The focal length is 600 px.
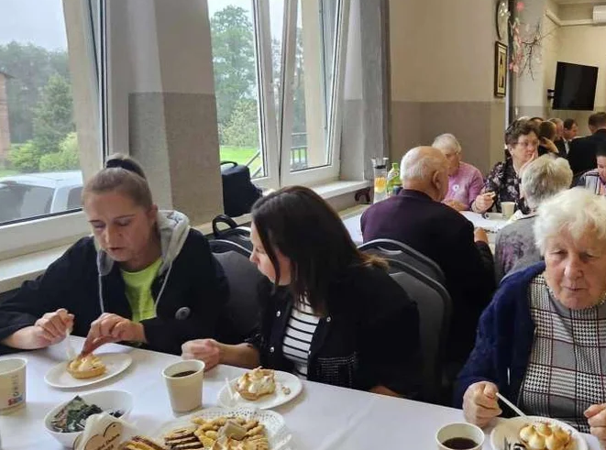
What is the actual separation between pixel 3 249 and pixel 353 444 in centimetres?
171

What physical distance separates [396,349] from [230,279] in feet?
2.48

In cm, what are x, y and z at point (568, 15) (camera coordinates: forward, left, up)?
(1018, -439, 346)

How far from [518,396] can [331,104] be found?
3.56 meters

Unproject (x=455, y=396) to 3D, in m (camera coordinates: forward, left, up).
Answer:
(1.46, -0.37, -0.42)

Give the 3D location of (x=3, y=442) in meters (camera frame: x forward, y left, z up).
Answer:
(1.18, 0.60, -0.43)

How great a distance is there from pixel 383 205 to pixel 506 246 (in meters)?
0.53

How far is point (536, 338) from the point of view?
55.3 inches

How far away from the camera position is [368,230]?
2.60 meters

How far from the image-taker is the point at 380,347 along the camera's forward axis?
1.52m

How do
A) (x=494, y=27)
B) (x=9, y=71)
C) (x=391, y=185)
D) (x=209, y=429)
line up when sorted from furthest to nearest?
(x=494, y=27) → (x=391, y=185) → (x=9, y=71) → (x=209, y=429)

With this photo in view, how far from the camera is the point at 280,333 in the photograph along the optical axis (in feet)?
5.38

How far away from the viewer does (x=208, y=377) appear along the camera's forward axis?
145cm

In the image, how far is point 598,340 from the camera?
1348 mm

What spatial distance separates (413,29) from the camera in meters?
5.21

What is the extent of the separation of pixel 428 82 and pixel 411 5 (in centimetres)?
66

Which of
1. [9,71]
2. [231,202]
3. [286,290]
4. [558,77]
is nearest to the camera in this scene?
[286,290]

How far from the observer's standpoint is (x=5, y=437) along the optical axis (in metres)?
1.20

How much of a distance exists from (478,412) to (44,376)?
40.9 inches

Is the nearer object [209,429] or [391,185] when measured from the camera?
[209,429]

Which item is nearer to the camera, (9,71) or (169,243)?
(169,243)

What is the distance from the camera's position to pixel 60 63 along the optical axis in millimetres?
2490

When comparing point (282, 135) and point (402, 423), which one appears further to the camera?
point (282, 135)
